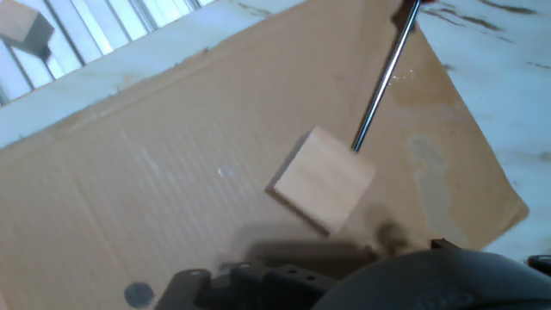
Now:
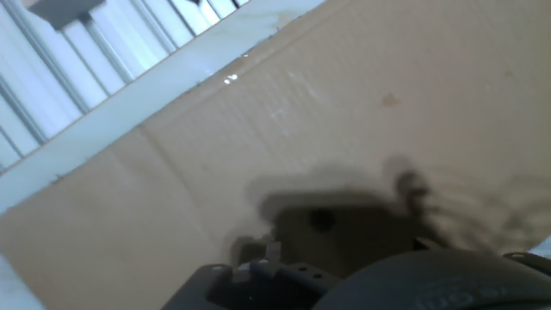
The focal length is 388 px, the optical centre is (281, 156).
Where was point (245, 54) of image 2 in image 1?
[82, 110]
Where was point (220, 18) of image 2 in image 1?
[64, 74]
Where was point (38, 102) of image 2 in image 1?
out of view
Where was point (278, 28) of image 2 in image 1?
[119, 89]
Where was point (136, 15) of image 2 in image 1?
out of view
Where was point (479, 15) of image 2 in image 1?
[321, 97]
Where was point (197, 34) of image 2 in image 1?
[37, 86]
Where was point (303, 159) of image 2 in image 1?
[129, 223]
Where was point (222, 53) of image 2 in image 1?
[58, 108]
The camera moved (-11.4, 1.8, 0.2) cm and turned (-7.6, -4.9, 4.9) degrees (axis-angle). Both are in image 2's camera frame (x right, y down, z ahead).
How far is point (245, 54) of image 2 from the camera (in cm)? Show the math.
Same point in image 1: (82, 110)
Lens distortion: small
Without the rotation = (82, 110) rotated by (7.6, 4.9, -4.9) degrees = (113, 75)
Shift in x = 113 − 245 = -132 px
Pixels from centre = 113 − 281 = -168 px
Depth = (focal length × move right − pixels from centre × move ahead) ÷ shift = (388 × (-11.4) − (-168) × 0.2) ÷ (-132) = (-4423.2 − (-33.6)) ÷ (-132) = -4389.6 ÷ (-132) = 33.3 cm
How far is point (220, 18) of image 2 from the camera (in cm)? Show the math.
Same point in image 1: (64, 74)
Lens distortion: small
Without the rotation = (64, 74) rotated by (7.6, 4.9, -4.9) degrees = (91, 41)
Shift in x = 91 − 220 = -129 px
Pixels from centre = 91 − 281 = -190 px
Depth = (focal length × move right − pixels from centre × move ahead) ÷ shift = (388 × (-11.4) − (-190) × 0.2) ÷ (-129) = (-4423.2 − (-38)) ÷ (-129) = -4385.2 ÷ (-129) = 34.0 cm
